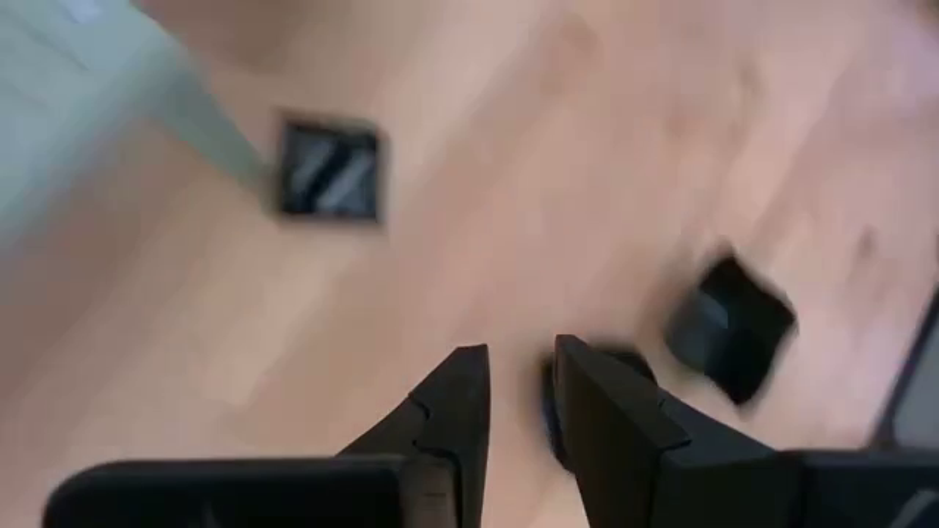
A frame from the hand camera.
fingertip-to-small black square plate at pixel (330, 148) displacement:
Left: 98 mm, then up: 25 mm, then forward: 200 mm.
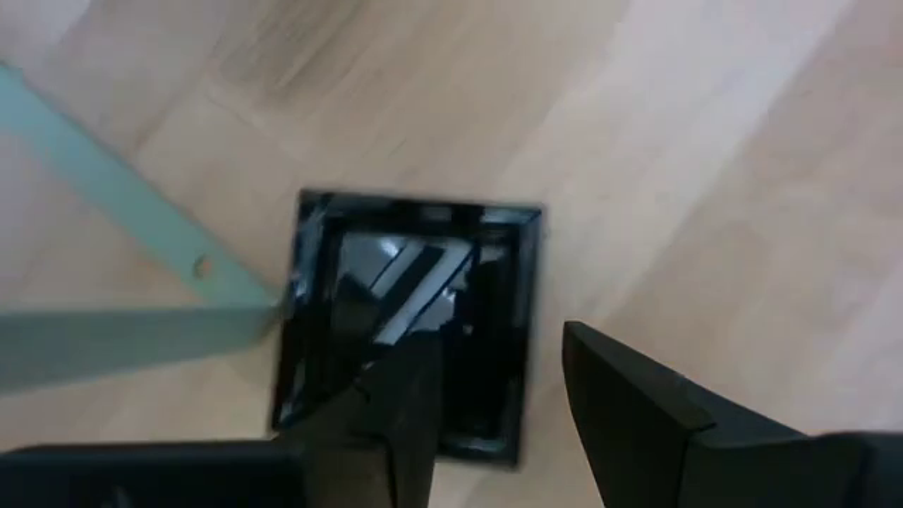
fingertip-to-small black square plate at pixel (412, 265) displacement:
Left: 21 mm, then up: 12 mm, then forward: 17 mm.
